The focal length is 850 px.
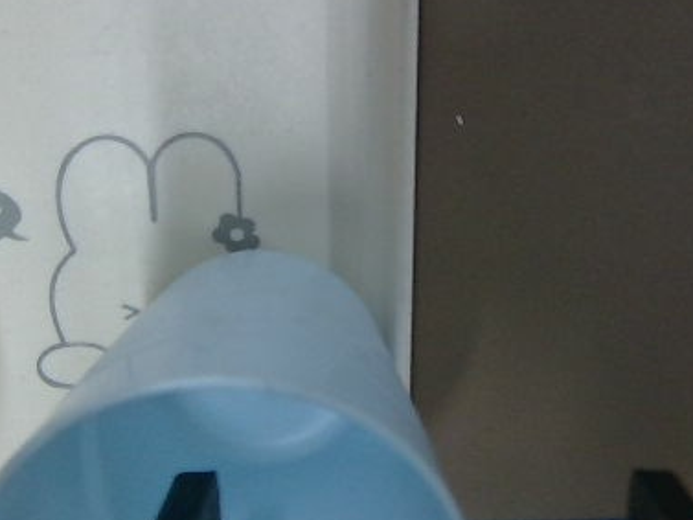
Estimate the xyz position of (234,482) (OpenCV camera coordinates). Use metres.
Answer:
(-0.026, 0.052, 0.207)

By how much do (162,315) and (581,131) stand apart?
102 mm

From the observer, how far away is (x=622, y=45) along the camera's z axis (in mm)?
187

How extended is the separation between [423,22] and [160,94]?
0.060 m

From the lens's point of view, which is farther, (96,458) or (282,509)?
(282,509)

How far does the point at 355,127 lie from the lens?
189 mm

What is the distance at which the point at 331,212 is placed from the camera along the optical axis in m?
0.196

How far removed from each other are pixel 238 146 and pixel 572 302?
8.9 centimetres

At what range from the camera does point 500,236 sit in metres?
0.202

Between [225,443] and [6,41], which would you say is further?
[225,443]

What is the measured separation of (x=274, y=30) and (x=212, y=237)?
5.0cm

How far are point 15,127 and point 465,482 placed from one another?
141 millimetres

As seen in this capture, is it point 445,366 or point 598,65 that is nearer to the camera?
point 598,65

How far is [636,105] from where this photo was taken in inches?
7.56

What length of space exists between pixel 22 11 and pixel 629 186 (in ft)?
0.464

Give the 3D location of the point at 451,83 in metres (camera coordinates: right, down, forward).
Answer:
(0.024, -0.040, 0.189)

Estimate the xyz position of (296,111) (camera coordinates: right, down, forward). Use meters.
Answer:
(-0.011, -0.033, 0.188)

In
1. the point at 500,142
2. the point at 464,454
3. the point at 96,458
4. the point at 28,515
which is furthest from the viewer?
the point at 464,454

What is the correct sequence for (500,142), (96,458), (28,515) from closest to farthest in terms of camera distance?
(28,515) < (96,458) < (500,142)

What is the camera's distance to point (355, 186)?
0.194 m

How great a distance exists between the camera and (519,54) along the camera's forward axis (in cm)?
18.7

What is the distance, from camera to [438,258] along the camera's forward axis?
0.204 meters

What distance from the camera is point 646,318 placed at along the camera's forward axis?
0.691 feet
